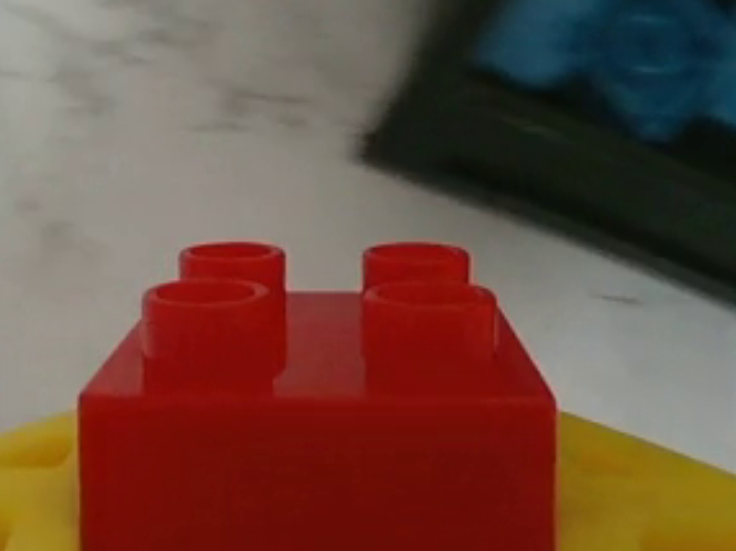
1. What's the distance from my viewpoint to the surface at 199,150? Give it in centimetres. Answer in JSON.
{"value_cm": 22.3}
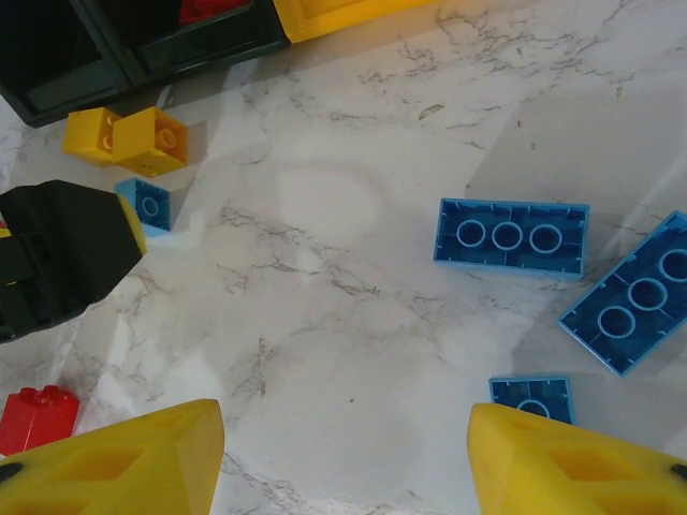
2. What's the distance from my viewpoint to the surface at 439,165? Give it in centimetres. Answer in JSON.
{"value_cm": 23.1}
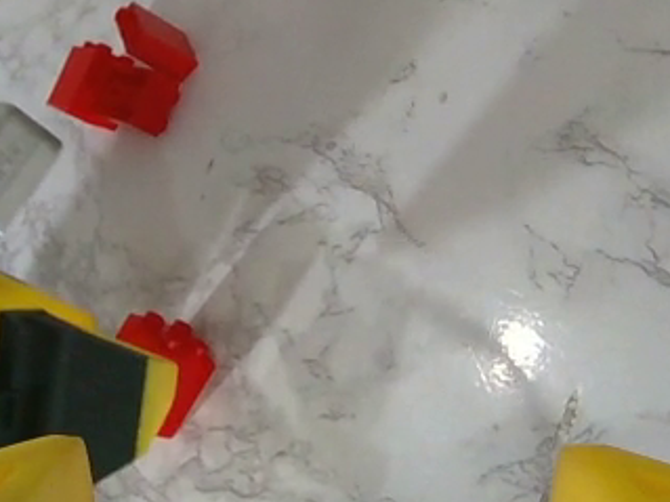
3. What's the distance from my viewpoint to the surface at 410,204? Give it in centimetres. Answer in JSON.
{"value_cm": 31.9}
